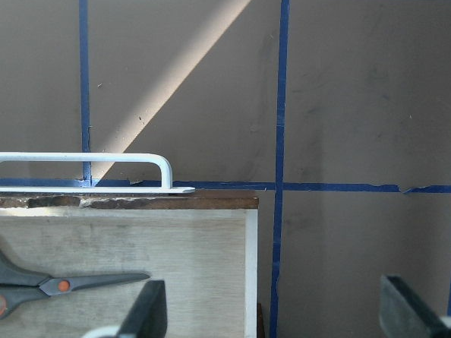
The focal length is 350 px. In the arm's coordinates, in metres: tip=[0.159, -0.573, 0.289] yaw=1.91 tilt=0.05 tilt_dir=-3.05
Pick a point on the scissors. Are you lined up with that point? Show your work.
Scissors: at (23, 285)
Where the gripper would land: (258, 216)
Gap right in the picture ≈ -0.222 m
Gap up in the picture ≈ -0.068 m
Picture right, in the arm's axes = (cos(yaw), sin(yaw)) = (cos(1.91), sin(1.91)) = (-0.333, 0.943)
Picture up, in the arm's axes = (-sin(yaw), cos(yaw)) = (-0.943, -0.333)
Move = gap right · picture right + gap up · picture up = -0.222 · (-0.333, 0.943) + (-0.068) · (-0.943, -0.333) = (0.138, -0.187) m
Goal = tip + move = (0.159, -0.573) + (0.138, -0.187) = (0.297, -0.760) m
Length of the move = √(0.138² + (-0.187)²) = 0.232 m
Lined up (within 0.02 m)? 0.232 ≥ 0.02, so no
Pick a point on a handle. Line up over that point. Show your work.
Handle: at (165, 187)
Where the gripper would land: (258, 216)
Gap right in the picture ≈ -0.078 m
Gap up in the picture ≈ 0.024 m
Picture right, in the arm's axes = (cos(yaw), sin(yaw)) = (cos(1.91), sin(1.91)) = (-0.333, 0.943)
Picture up, in the arm's axes = (-sin(yaw), cos(yaw)) = (-0.943, -0.333)
Move = gap right · picture right + gap up · picture up = -0.078 · (-0.333, 0.943) + 0.024 · (-0.943, -0.333) = (0.003, -0.082) m
Goal = tip + move = (0.159, -0.573) + (0.003, -0.082) = (0.162, -0.655) m
Length of the move = √(0.003² + (-0.082)²) = 0.082 m
Lined up to begin with (within 0.02 m)? 0.082 ≥ 0.02, so no
